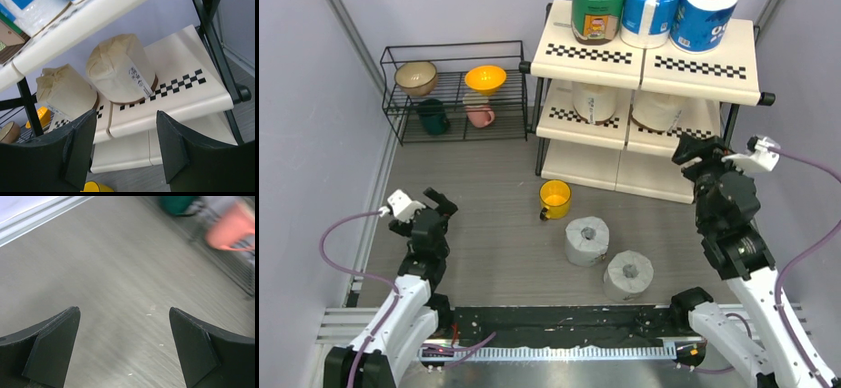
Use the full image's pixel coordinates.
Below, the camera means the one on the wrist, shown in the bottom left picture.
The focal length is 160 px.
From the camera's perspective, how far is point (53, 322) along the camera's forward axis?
0.324ft

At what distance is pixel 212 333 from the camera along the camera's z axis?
0.276 feet

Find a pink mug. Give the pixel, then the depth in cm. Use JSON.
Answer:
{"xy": [231, 230], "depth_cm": 35.0}

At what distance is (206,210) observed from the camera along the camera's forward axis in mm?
453

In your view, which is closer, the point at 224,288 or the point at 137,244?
the point at 137,244

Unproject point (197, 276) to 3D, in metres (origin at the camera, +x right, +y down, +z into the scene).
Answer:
(0.160, -0.038, 0.361)

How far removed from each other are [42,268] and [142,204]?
0.284 metres

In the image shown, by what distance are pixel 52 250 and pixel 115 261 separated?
10.8 cm

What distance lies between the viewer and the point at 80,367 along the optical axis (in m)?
0.209

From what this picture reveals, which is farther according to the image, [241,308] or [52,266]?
[241,308]

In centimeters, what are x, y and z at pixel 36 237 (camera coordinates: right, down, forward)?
(-14.9, -8.9, 25.2)

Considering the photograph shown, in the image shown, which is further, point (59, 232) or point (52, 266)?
point (59, 232)

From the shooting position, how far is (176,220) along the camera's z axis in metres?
0.410

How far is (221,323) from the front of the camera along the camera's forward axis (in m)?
0.336

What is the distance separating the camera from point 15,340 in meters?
0.069

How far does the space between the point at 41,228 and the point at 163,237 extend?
25.4 centimetres

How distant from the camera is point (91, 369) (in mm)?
213

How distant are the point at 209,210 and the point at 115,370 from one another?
492mm
